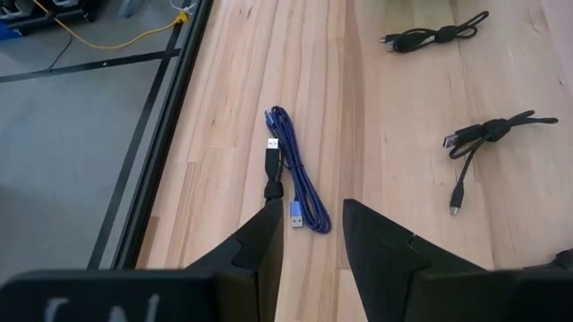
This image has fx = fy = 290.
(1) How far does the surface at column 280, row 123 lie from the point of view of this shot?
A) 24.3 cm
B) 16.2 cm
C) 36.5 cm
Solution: C)
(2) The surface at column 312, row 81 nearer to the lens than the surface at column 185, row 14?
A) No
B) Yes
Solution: B)
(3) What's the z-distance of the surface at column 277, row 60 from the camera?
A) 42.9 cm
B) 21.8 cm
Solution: A)
